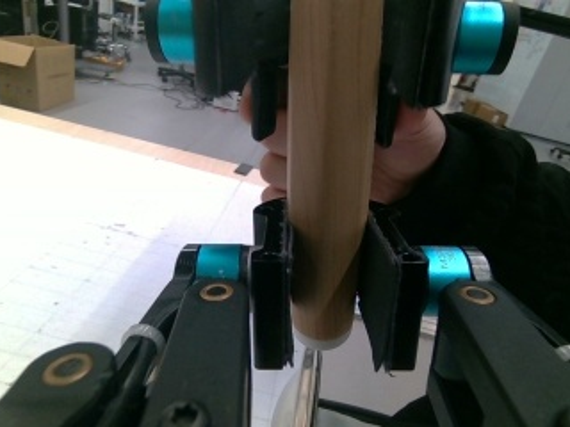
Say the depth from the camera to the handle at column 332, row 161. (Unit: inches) 3.3 inches
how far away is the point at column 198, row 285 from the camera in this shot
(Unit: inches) 2.8 inches
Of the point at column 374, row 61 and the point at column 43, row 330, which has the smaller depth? the point at column 374, row 61
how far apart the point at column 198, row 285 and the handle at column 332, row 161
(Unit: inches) 1.5 inches
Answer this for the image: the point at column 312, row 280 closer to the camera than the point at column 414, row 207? yep
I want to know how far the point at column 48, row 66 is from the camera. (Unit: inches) 91.7 inches
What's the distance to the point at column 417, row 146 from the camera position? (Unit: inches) 7.6 inches
